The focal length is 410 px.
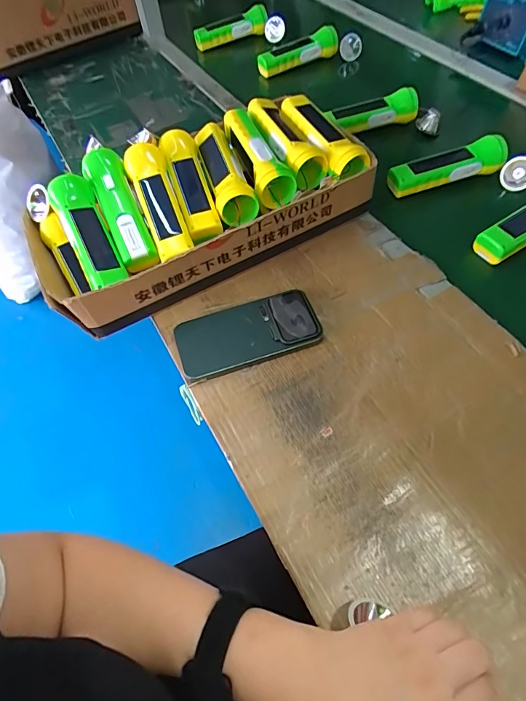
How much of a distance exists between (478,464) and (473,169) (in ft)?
1.421

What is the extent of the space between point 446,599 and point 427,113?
68.8cm

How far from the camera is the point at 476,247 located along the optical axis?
0.525 metres

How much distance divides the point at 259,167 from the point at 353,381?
0.292 metres

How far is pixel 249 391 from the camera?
1.449 ft

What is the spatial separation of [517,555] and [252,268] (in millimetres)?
408

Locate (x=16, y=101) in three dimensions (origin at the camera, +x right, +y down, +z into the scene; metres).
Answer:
(-0.746, -0.753, 1.230)

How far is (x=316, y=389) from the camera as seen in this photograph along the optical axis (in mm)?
439

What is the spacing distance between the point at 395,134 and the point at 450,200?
0.583 ft

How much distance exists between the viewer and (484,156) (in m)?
0.580

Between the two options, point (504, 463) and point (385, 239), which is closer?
point (504, 463)

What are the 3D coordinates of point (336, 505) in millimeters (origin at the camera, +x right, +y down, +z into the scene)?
(68, 142, 373)

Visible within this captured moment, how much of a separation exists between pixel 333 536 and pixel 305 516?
1.15 inches

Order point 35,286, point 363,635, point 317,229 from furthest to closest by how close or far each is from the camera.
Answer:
point 35,286 > point 317,229 > point 363,635

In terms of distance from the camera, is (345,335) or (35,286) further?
(35,286)

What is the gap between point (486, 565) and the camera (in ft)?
1.113

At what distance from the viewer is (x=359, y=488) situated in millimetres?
380

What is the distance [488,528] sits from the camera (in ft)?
1.163

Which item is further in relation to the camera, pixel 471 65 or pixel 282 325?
pixel 471 65

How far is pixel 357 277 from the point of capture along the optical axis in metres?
0.515

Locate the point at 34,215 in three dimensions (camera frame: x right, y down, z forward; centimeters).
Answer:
(-29.0, -17.2, 51.6)

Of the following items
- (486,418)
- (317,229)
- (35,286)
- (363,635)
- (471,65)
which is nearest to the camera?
(363,635)

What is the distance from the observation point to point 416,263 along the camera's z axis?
1.718 feet
